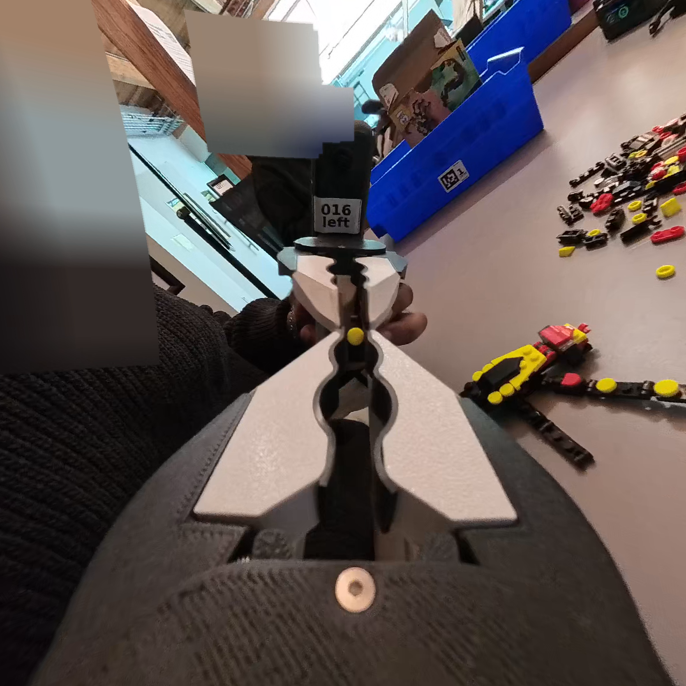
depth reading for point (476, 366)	24.8 cm.
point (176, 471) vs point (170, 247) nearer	Point (176, 471).
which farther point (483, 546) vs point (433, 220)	Point (433, 220).
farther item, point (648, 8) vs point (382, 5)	Point (382, 5).
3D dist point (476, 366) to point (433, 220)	38.4 cm.
